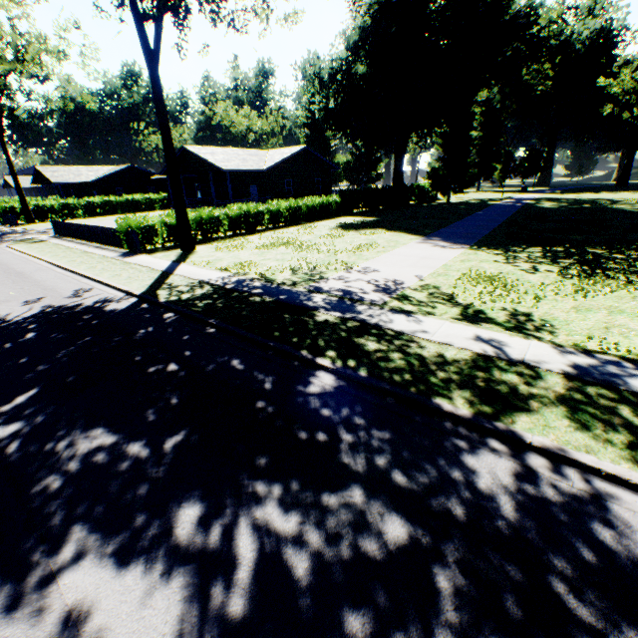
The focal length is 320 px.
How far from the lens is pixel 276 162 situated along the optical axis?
101 feet

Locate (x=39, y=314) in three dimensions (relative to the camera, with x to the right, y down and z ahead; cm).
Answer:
(-846, -14, 965)

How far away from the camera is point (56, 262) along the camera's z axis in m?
16.0

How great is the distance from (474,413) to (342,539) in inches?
107

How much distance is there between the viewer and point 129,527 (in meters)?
3.48

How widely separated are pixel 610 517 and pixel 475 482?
131 cm

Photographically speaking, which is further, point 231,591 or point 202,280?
point 202,280

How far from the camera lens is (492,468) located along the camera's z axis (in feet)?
13.2

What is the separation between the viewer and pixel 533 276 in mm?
11172

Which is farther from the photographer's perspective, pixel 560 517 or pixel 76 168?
pixel 76 168

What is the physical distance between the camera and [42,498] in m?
3.85

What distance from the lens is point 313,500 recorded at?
3.69m

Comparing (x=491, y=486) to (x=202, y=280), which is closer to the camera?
(x=491, y=486)

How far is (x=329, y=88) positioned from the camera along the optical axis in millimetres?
30609

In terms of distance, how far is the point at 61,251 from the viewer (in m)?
18.9

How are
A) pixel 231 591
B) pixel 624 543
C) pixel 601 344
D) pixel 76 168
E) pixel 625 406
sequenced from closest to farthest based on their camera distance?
pixel 231 591, pixel 624 543, pixel 625 406, pixel 601 344, pixel 76 168

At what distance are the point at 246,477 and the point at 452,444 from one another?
2.78 m

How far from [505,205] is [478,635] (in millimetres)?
40341

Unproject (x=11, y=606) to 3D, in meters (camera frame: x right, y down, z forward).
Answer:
(-2.75, 2.58, 2.86)

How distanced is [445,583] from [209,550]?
2.27m

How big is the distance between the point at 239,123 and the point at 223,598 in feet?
307

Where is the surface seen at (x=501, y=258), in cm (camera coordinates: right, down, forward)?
(784, -258, 1366)

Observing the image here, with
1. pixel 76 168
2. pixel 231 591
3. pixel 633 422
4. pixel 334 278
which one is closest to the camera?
pixel 231 591
